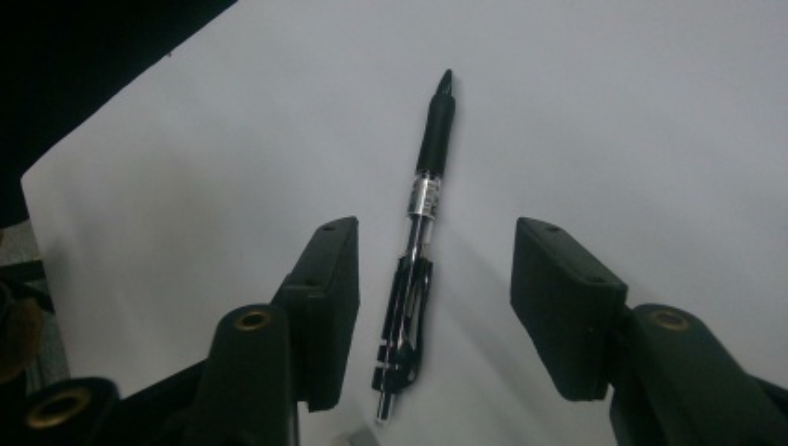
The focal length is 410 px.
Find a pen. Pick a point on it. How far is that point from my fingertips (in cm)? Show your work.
Where the fingertips would meet: pixel (426, 246), depth ≈ 11.2 cm
Pen: pixel (394, 376), depth ≈ 14.4 cm
Ahead = object depth - fingertip depth = 14.4 - 11.2 = 3.2 cm
Right of the fingertips ≈ -0.9 cm
Down from the fingertips ≈ 4.8 cm
Distance = √(ahead² + right² + down²) = √(3.2² + (-0.9)² + 4.8²) = 5.8 cm
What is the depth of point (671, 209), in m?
0.146
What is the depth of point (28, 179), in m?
0.257
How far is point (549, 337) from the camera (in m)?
0.087
